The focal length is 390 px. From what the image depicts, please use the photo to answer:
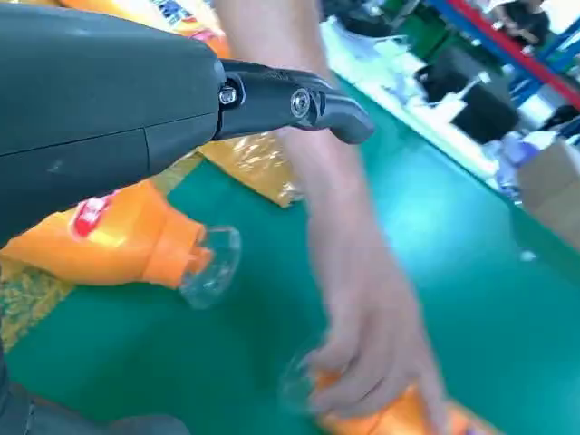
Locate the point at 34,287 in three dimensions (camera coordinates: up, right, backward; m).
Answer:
(-0.044, -0.159, -0.231)

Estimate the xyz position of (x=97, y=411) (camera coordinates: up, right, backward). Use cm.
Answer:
(-11.0, -10.8, -21.0)

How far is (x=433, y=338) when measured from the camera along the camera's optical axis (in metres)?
0.396

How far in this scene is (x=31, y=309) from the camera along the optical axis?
0.733 ft

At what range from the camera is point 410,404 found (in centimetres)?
25.7

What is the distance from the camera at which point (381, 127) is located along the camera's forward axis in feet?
2.172

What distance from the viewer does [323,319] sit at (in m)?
0.342

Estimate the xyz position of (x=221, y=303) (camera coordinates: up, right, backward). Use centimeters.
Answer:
(-6.6, -5.3, -29.8)

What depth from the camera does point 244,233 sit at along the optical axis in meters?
0.357

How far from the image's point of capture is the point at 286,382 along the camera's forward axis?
0.283 meters

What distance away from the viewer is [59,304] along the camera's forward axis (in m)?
0.233

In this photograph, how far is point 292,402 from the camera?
0.907 feet
